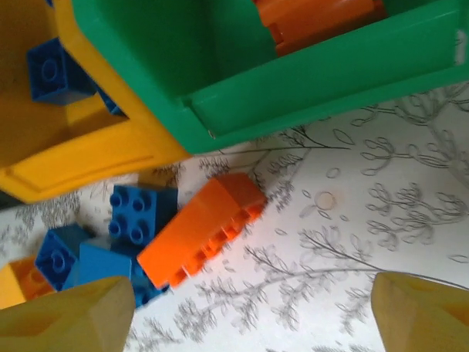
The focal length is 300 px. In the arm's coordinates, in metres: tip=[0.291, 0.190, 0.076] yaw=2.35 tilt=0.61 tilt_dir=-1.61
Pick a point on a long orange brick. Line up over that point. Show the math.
Long orange brick: at (204, 228)
Where the gripper would land: (304, 243)
Offset right in the picture ≈ -0.037 m
Offset up in the picture ≈ 0.011 m
Picture right, in the arm's axes = (cos(yaw), sin(yaw)) = (cos(2.35), sin(2.35)) = (-0.703, 0.711)
Picture up, in the arm's axes = (-sin(yaw), cos(yaw)) = (-0.711, -0.703)
Move = offset right × picture right + offset up × picture up = -0.037 × (-0.703, 0.711) + 0.011 × (-0.711, -0.703) = (0.018, -0.034) m
New position = tip + move = (0.291, 0.190) + (0.018, -0.034) = (0.309, 0.156) m
Distance to move = √(0.018² + (-0.034)²) = 0.038 m
Lined up to begin with (within 0.02 m)? 0.038 ≥ 0.02, so no
